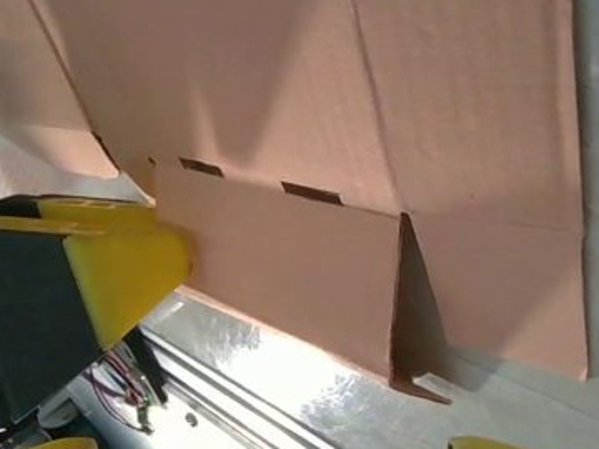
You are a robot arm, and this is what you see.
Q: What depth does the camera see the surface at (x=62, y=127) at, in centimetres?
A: 29.3
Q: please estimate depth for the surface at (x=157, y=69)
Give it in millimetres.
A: 204
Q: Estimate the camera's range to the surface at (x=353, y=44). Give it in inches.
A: 5.6
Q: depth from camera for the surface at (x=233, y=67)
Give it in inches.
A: 6.9
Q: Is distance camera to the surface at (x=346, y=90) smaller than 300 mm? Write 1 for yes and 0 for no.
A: 1
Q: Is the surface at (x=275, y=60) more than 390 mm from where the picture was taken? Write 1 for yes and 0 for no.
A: 0
